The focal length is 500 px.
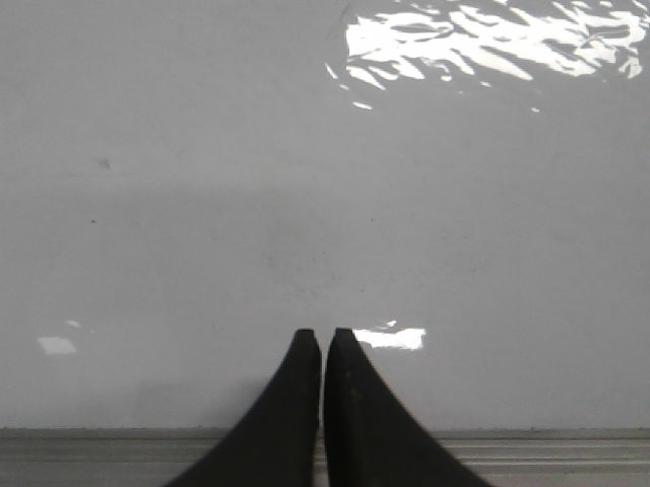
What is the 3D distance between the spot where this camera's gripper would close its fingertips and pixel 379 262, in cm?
5.7

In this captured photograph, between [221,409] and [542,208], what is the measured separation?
12.2cm

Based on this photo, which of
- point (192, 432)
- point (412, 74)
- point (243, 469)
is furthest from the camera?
point (412, 74)

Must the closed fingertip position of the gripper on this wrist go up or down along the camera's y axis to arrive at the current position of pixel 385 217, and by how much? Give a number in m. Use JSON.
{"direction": "up", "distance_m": 0.035}

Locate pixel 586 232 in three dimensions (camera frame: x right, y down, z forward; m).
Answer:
(0.086, 0.003, 0.166)

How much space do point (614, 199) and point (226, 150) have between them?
5.09 inches

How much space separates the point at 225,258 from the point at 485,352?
9.0cm

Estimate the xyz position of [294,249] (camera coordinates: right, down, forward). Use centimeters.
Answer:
(-1.0, 0.9, 16.5)

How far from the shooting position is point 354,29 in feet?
0.559

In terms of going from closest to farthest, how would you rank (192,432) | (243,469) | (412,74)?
(243,469)
(192,432)
(412,74)

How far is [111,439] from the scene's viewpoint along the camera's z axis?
0.145 metres

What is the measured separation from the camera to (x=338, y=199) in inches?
6.57

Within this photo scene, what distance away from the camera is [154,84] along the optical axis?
0.167 meters

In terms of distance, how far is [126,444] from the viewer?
14.4 cm

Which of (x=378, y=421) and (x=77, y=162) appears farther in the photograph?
(x=77, y=162)

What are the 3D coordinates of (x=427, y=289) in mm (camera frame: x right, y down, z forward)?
(34, 22, 165)

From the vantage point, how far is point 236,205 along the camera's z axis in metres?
0.165

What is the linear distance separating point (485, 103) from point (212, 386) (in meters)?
0.128

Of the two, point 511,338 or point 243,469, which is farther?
point 511,338

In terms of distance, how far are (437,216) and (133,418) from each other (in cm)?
11.4

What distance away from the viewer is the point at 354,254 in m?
0.166

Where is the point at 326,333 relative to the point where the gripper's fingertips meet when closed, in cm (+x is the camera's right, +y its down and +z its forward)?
(0.1, 0.3, 4.5)

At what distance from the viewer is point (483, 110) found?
0.555 feet

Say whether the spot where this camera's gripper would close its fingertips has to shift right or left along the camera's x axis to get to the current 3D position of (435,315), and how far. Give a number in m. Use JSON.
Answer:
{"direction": "right", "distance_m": 0.036}

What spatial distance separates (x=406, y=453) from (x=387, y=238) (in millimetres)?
102

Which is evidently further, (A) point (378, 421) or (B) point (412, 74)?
(B) point (412, 74)

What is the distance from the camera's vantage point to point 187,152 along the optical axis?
16.5cm
